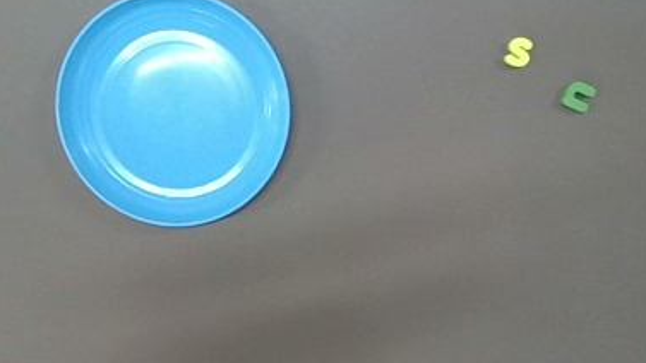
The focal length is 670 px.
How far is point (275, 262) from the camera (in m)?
0.614
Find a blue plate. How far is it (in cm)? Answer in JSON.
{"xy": [173, 95], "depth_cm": 57.5}
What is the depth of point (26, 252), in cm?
61.1
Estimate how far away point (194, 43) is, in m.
0.564
